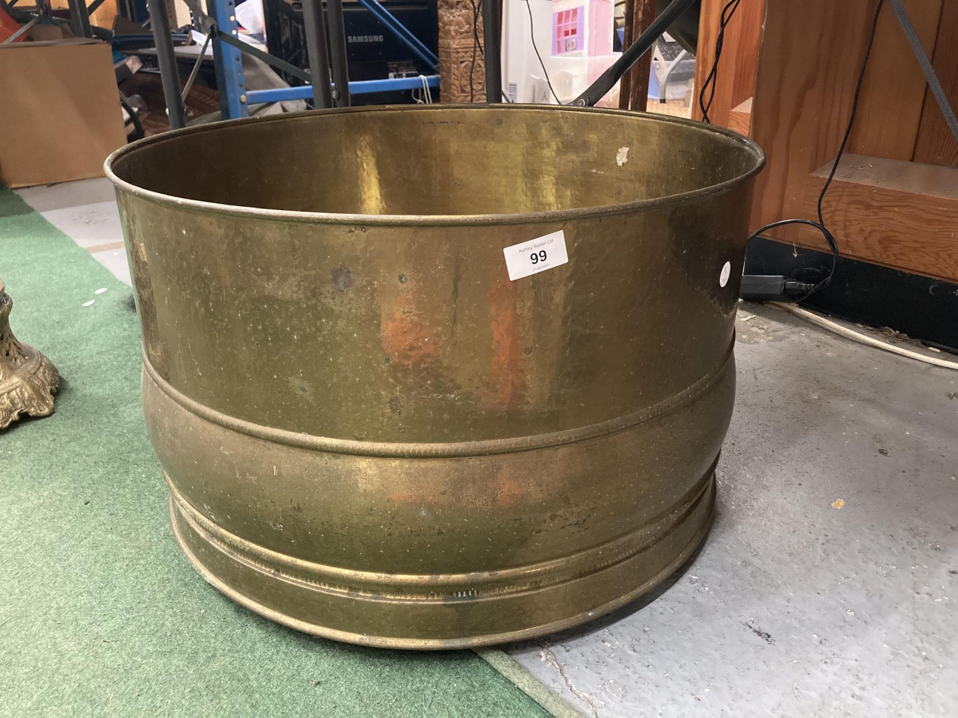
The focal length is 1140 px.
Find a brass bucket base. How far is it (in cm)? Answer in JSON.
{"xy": [426, 612], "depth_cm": 89.6}
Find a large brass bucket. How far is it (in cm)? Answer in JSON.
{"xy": [438, 358], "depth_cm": 81.0}
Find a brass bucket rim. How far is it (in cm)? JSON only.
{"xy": [434, 217], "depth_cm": 76.3}
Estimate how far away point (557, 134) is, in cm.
125.0
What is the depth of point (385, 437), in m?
0.835
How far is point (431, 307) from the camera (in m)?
0.796
